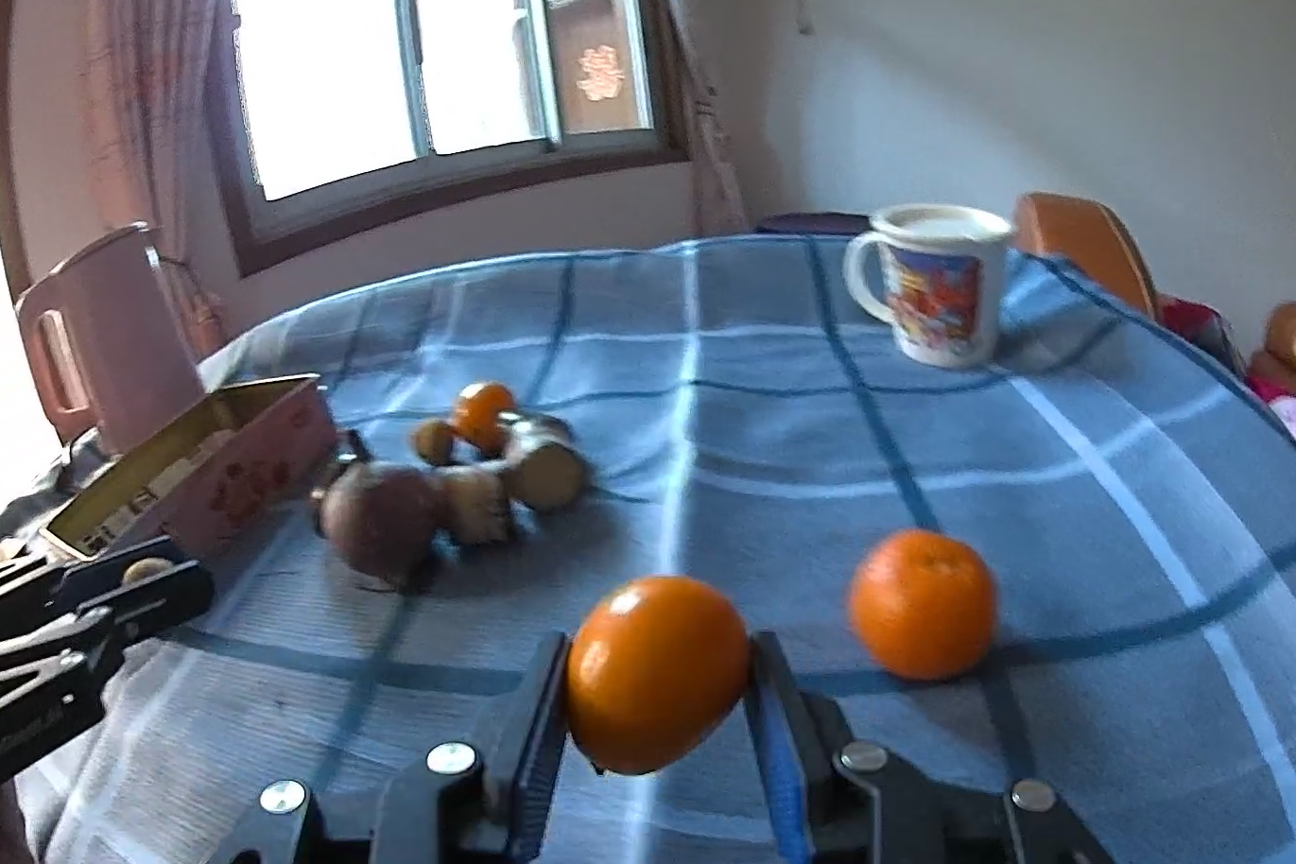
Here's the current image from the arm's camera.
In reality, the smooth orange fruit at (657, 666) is 3.9 cm wide.
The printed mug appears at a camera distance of 29.6 cm.
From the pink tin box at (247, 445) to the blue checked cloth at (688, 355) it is 28.8 cm.
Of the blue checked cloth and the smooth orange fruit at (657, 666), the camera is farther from the blue checked cloth.
